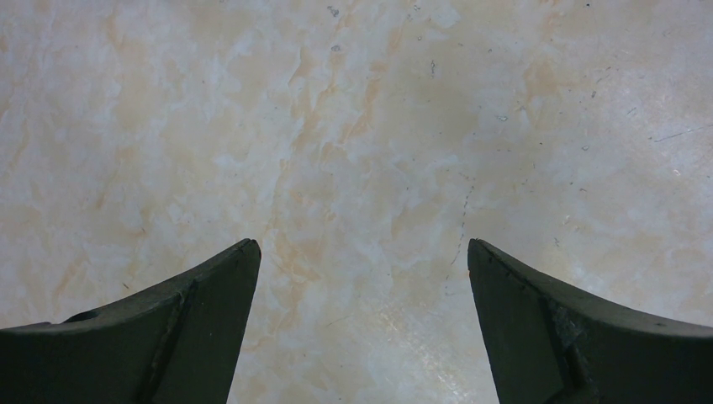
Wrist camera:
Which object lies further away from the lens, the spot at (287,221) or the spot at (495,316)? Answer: The spot at (287,221).
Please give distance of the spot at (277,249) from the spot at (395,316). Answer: 9.7 cm.
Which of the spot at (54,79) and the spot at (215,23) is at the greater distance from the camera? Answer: The spot at (54,79).
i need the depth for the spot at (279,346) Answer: 26.6 cm.
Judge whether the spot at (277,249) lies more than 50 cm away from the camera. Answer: No.
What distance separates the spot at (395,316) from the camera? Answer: 23.4 cm.
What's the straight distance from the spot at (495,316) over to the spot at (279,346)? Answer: 19.5 cm.
